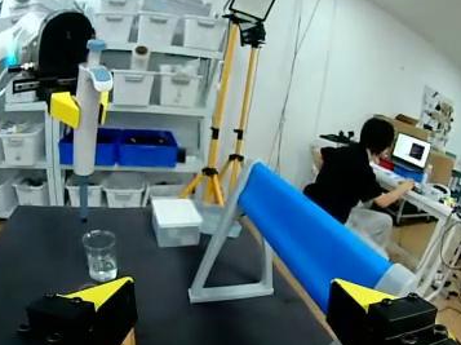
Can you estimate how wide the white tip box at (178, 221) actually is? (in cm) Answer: To fit around the white tip box at (178, 221), the fingers should spread 11.6 cm.
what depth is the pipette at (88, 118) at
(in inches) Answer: The pipette at (88, 118) lies at roughly 8.9 in from the camera.
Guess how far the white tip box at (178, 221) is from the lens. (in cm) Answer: Relative to the camera, the white tip box at (178, 221) sits at a depth of 61.5 cm.
